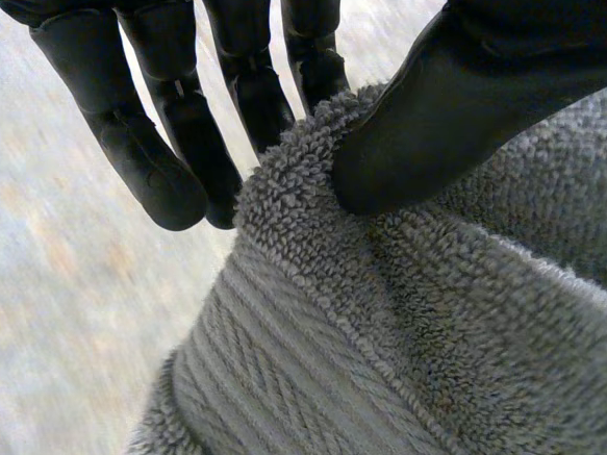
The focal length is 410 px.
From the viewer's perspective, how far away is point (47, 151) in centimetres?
48.4

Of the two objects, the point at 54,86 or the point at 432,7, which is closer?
the point at 54,86

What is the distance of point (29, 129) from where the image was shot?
48.3 centimetres

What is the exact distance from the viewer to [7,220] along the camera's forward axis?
0.465 m

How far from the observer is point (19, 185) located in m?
0.472

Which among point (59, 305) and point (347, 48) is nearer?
point (59, 305)

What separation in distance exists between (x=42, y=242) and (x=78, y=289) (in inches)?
2.78

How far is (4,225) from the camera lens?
1.520ft

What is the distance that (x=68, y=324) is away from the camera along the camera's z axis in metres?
0.465

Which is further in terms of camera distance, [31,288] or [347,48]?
[347,48]

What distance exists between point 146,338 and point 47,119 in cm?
29.4

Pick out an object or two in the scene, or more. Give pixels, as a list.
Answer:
- towel (407, 333)

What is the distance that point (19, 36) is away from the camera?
0.493 metres

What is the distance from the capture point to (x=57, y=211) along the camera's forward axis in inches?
18.83

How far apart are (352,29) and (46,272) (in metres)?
0.529

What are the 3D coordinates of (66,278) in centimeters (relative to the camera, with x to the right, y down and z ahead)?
(-27.9, 6.0, 47.1)

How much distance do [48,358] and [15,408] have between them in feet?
0.201

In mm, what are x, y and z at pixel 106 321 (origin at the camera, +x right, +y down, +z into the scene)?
(-233, 111, 474)
